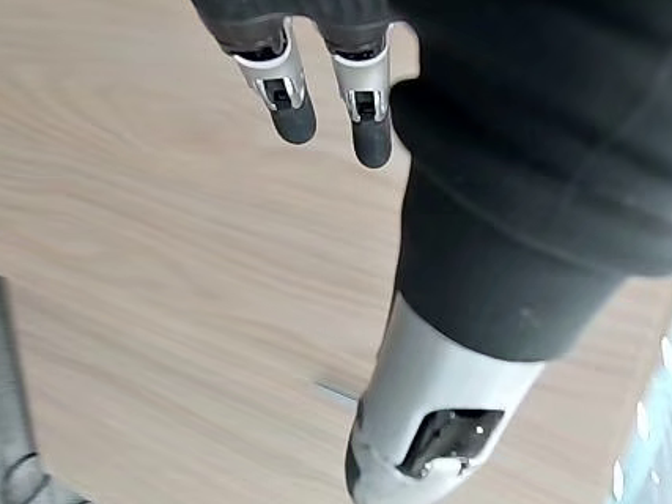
Of the two, the point at (184,296) and the point at (340,41), the one nearest the camera is the point at (340,41).
The range from the camera to the point at (301,111) is 18.6 centimetres.
A straight line from the point at (13,112) to the point at (301,111) would be 57.6 centimetres long.
In the comparison between the point at (13,112) and the point at (474,402), the closer to the camera is the point at (474,402).
A straight line from the point at (438,448) to the point at (359,249) would be 37.0 centimetres long.
From the lens, the point at (359,249) is about 44.9 centimetres away.
In this image, the depth of the point at (438,448) is roughly 8.0 centimetres.
A string stretched from the point at (474,402) to the point at (340,41) would measure 9.6 centimetres.
